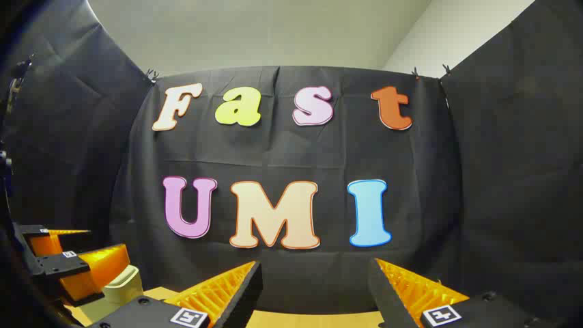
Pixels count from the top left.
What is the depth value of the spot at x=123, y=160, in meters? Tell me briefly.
Measured from the camera, the spot at x=123, y=160 is 1.054 meters away.
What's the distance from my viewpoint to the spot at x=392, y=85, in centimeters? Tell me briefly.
Looking through the camera, the spot at x=392, y=85 is about 107.9 centimeters away.
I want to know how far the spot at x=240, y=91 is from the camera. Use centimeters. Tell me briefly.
The range from the camera to the spot at x=240, y=91 is 113.5 centimeters.
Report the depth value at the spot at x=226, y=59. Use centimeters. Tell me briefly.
In camera coordinates, the spot at x=226, y=59 has a depth of 236.6 centimeters.
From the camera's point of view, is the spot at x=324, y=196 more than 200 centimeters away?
no
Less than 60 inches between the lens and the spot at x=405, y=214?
yes
